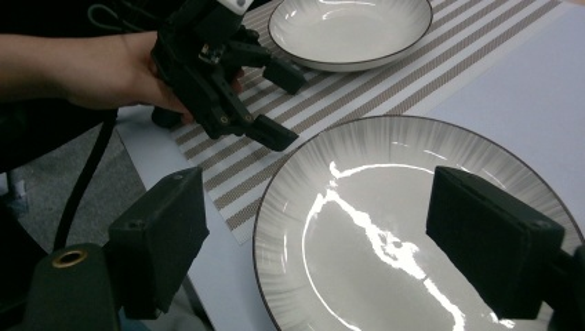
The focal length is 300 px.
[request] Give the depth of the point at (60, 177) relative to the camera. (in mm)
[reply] That's 1204 millimetres.
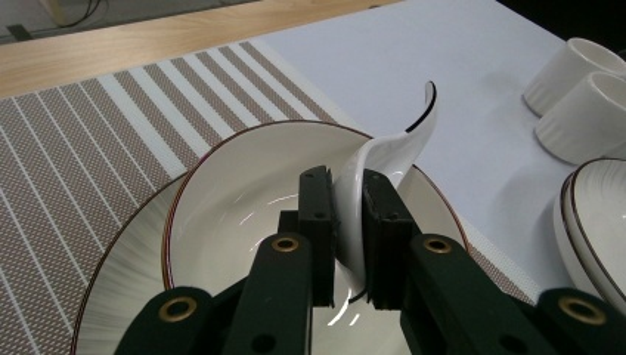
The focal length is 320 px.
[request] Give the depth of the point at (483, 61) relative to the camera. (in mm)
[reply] That's 404 millimetres.
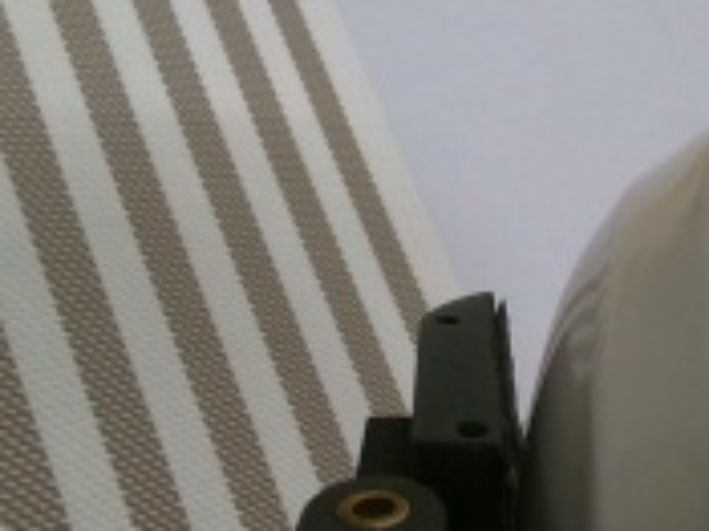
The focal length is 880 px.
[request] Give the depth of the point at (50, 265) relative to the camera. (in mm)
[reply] That's 193 millimetres.
